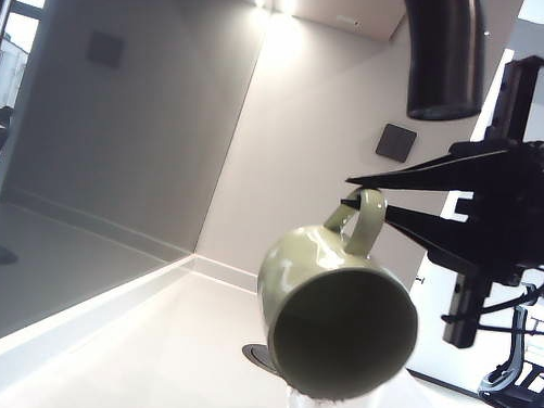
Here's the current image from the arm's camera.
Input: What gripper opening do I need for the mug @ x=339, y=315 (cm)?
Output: 8.7
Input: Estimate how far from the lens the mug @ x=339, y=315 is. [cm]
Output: 35.8
